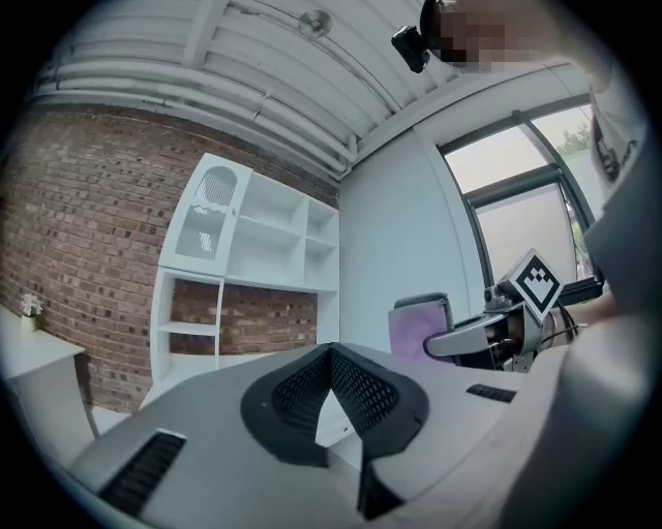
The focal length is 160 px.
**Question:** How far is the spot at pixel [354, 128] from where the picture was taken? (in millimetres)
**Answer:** 1347 millimetres.

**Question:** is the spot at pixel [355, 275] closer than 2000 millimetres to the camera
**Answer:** Yes.

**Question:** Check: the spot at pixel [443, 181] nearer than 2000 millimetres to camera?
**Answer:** Yes.

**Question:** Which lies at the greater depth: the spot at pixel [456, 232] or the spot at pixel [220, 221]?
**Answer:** The more distant is the spot at pixel [456, 232].

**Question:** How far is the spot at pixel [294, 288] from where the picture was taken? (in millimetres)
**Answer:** About 935 millimetres from the camera.

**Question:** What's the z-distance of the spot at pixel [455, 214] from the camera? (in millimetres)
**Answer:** 813 millimetres.

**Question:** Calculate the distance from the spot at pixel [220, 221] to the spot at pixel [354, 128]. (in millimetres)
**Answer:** 1624 millimetres

